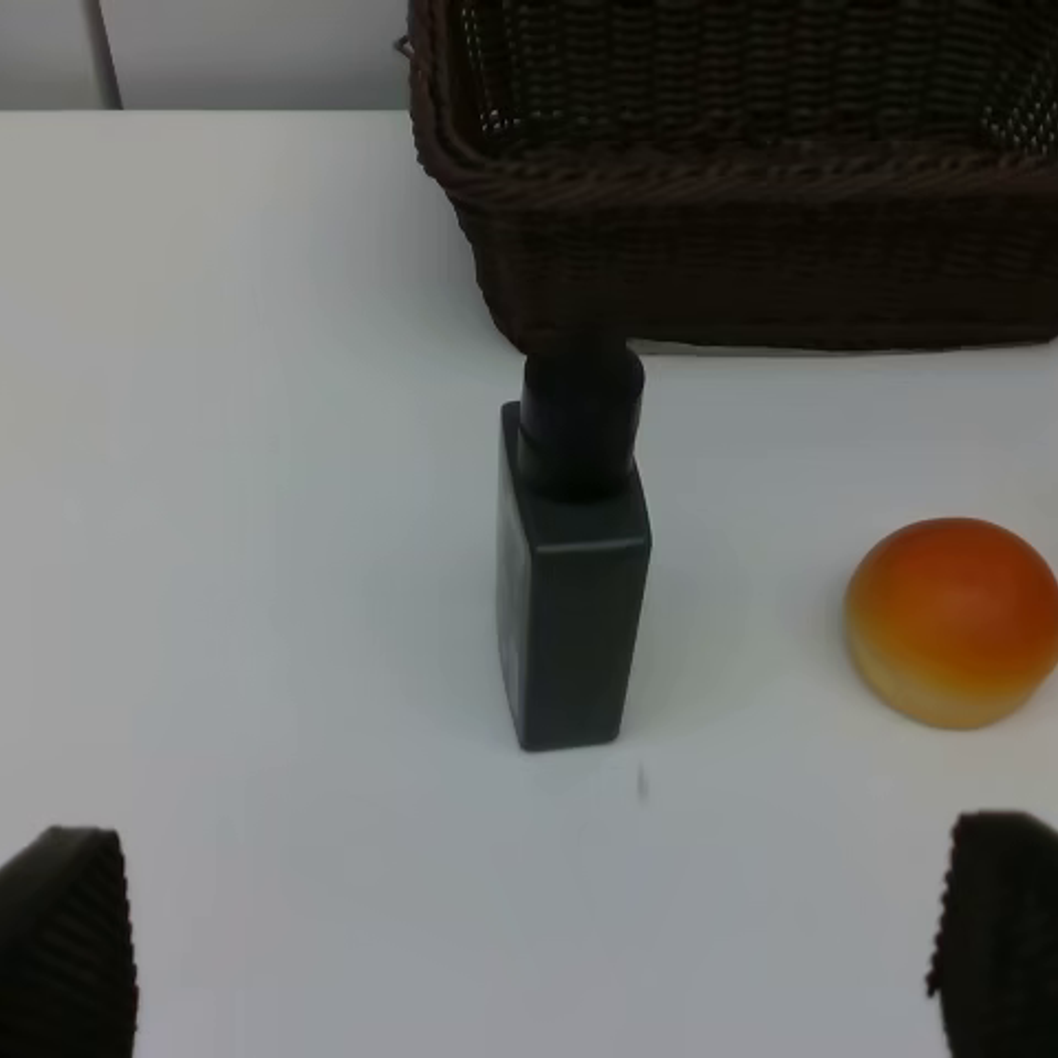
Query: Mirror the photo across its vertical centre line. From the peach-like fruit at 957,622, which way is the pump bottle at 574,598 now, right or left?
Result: right
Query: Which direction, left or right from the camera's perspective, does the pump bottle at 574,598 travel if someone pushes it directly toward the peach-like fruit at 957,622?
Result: right
